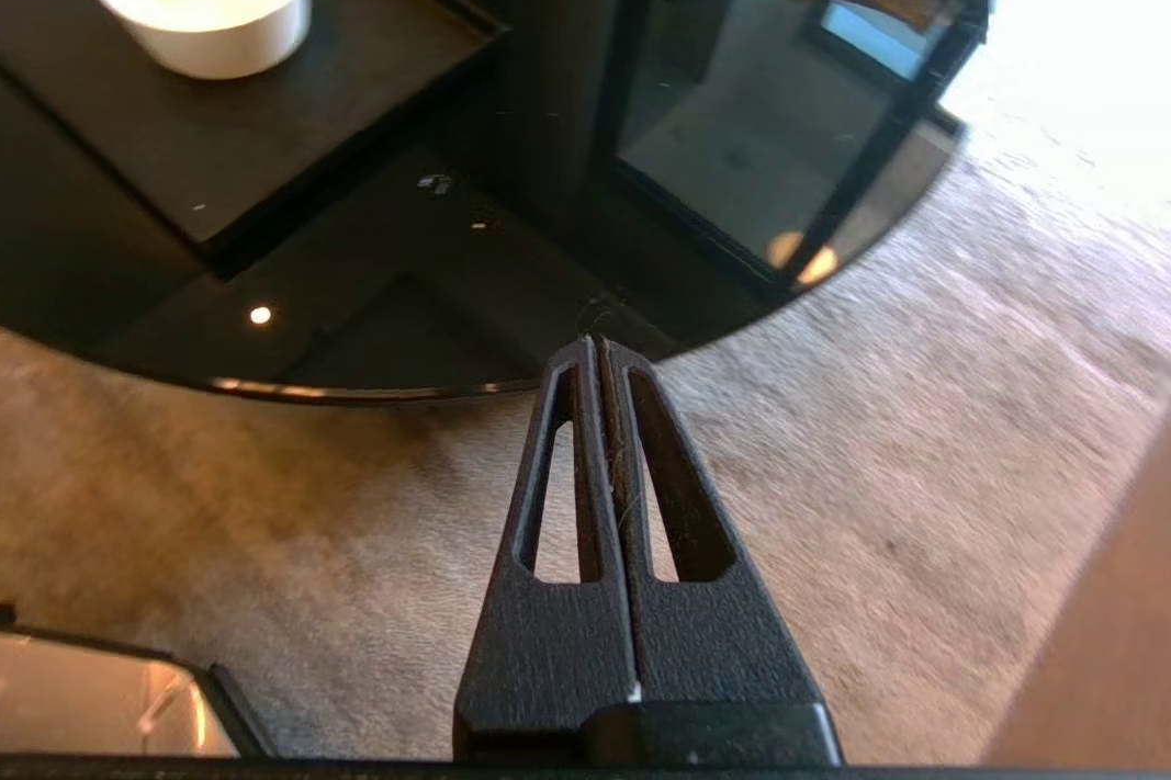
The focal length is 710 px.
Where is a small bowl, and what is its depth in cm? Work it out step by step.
Location: (220, 35)
Edges: (131, 35), (305, 35)
Size in the image = 305 − 131 = 174 px
Real size ≈ 10.1 cm
Distance from the camera = focal length × real size ÷ size in the image = 710 × 10.1 ÷ 174 = 41.2 cm
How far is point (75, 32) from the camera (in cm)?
45.6
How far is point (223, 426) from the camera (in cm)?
80.9
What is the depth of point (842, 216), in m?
0.442
